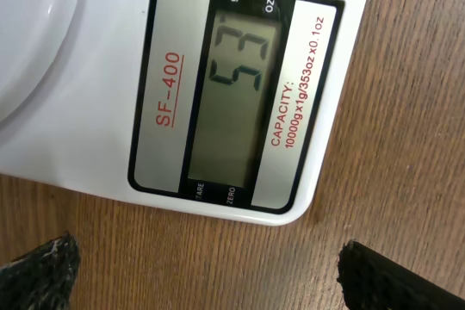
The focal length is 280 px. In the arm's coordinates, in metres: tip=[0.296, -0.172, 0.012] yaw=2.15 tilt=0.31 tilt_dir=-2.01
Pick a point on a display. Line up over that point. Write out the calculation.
Display: at (244, 34)
Spot straight below the gripper: (220, 227)
Offset right in the image ≈ 0.009 m
Offset up in the image ≈ 0.071 m
Image right, in the arm's axes = (cos(yaw), sin(yaw)) = (cos(2.15), sin(2.15)) = (-0.547, 0.837)
Image up, in the arm's axes = (-sin(yaw), cos(yaw)) = (-0.837, -0.547)
Move = offset right · image right + offset up · image up = 0.009 · (-0.547, 0.837) + 0.071 · (-0.837, -0.547) = (-0.064, -0.031) m
Target = tip + move = (0.296, -0.172) + (-0.064, -0.031) = (0.232, -0.203) m
Length of the move = √((-0.064)² + (-0.031)²) = 0.071 m
Already lined up (within 0.02 m)? 0.071 ≥ 0.02, so no
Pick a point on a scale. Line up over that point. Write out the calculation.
Scale: at (155, 102)
Spot straight below the gripper: (220, 227)
Offset right in the image ≈ -0.018 m
Offset up in the image ≈ 0.050 m
Image right, in the arm's axes = (cos(yaw), sin(yaw)) = (cos(2.15), sin(2.15)) = (-0.547, 0.837)
Image up, in the arm's axes = (-sin(yaw), cos(yaw)) = (-0.837, -0.547)
Move = offset right · image right + offset up · image up = -0.018 · (-0.547, 0.837) + 0.050 · (-0.837, -0.547) = (-0.032, -0.042) m
Target = tip + move = (0.296, -0.172) + (-0.032, -0.042) = (0.264, -0.214) m
Length of the move = √((-0.032)² + (-0.042)²) = 0.053 m
Already lined up (within 0.02 m)? 0.053 ≥ 0.02, so no
